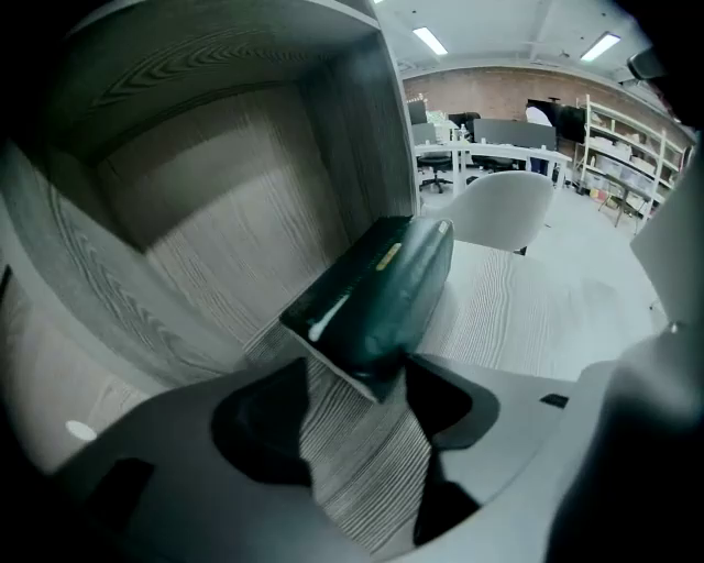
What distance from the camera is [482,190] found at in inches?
12.96

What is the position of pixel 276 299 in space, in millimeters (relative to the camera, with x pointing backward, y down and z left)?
(-223, 29, 108)

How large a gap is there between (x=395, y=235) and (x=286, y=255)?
0.160 metres

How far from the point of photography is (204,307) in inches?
5.84

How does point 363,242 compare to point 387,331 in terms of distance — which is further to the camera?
point 363,242

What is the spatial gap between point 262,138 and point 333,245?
0.610ft

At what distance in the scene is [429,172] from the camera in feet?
9.866

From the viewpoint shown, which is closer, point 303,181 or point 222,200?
point 222,200

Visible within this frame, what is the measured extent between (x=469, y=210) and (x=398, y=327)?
1.569 feet

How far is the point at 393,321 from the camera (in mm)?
94

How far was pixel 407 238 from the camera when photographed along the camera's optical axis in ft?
0.357

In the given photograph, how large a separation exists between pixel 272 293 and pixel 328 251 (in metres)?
0.112

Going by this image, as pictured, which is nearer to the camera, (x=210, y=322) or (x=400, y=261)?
(x=400, y=261)

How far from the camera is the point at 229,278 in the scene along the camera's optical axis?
166mm

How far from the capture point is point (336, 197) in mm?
247

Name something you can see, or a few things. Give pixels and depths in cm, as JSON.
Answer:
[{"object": "shelf", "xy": [370, 143], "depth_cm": 15.6}]

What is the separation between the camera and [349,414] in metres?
0.125

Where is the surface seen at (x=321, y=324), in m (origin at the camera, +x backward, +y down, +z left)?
(-0.089, 0.025, 0.017)
